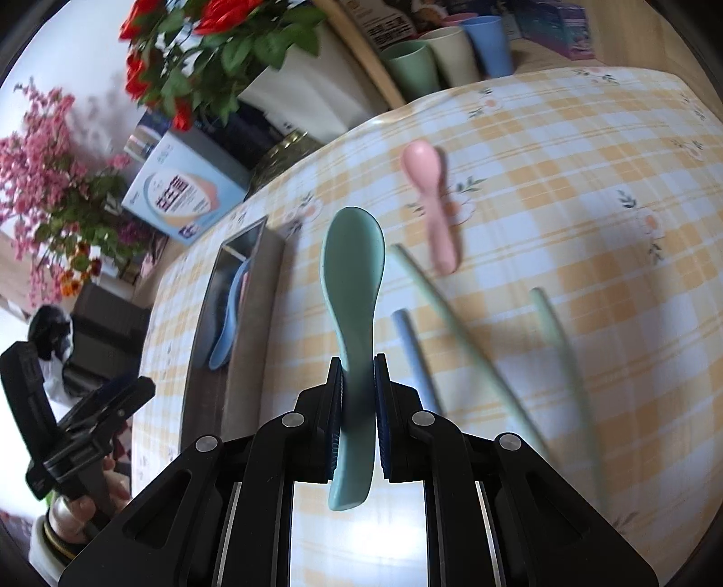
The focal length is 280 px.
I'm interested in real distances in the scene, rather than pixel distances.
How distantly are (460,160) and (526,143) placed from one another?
0.072 m

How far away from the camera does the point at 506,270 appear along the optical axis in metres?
0.171

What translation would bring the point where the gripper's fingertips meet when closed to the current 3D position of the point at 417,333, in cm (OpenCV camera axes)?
(4.1, -1.3, 5.9)

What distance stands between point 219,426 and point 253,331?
120 millimetres

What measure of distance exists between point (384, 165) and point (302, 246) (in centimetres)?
12.9

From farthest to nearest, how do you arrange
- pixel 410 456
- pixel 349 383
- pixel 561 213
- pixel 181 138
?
pixel 181 138 → pixel 561 213 → pixel 349 383 → pixel 410 456

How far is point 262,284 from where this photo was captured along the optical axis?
0.896ft

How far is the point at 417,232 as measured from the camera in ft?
0.734

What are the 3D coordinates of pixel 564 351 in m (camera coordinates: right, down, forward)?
(0.123, 0.030, 0.130)

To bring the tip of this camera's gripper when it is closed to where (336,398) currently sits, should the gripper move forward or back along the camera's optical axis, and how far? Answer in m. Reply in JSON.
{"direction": "back", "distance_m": 0.037}

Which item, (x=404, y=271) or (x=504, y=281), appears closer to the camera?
(x=504, y=281)

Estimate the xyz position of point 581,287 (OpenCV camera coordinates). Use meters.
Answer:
(0.144, -0.008, 0.136)

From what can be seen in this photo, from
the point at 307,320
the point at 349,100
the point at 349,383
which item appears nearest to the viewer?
the point at 349,383

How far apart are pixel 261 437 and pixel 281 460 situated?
11 mm

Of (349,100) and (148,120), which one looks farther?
(148,120)

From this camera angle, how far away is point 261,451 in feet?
0.204

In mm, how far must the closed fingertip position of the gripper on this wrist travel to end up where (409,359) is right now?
64

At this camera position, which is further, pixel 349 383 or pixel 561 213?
pixel 561 213

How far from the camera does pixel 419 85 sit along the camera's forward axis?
29.2 cm

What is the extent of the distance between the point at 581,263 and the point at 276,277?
0.283 metres

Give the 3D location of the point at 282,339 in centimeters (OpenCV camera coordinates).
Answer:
(-7.0, 3.8, 25.6)

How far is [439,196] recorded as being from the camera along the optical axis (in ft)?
0.744

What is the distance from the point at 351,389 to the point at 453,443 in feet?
0.164

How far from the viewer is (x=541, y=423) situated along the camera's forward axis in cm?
12.1

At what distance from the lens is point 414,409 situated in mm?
82

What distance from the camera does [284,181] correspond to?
0.400 metres

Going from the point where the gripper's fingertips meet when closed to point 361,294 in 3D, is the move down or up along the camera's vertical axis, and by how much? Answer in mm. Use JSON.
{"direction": "up", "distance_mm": 39}
